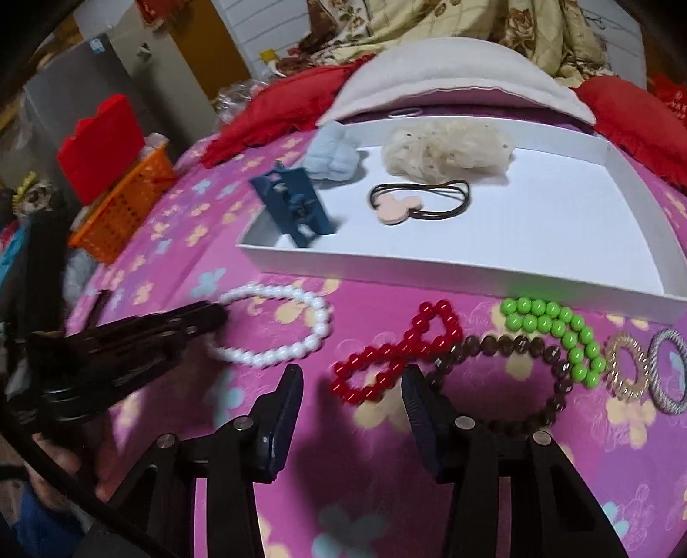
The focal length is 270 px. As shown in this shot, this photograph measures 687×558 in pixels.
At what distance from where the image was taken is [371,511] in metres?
0.088

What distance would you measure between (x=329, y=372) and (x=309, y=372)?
1.2 cm

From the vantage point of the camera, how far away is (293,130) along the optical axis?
1.441 ft

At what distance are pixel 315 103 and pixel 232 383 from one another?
0.467m

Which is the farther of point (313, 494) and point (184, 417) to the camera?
point (184, 417)

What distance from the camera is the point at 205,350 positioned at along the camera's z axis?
18.1cm

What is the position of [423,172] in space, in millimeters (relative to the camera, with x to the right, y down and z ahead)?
(65, -88, 201)

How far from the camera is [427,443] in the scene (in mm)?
71

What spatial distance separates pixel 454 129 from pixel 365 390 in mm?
226

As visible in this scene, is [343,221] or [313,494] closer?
[313,494]

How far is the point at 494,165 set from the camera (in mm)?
186

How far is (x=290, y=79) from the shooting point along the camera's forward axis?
1.459 feet

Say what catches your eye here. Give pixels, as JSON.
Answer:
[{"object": "red bead bracelet", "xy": [398, 350]}]

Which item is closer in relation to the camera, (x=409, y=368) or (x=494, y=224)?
(x=409, y=368)

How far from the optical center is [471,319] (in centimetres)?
13.3

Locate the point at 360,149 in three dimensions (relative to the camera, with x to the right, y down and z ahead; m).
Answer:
(0.019, -0.156, 0.297)

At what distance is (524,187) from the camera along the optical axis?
17.9cm
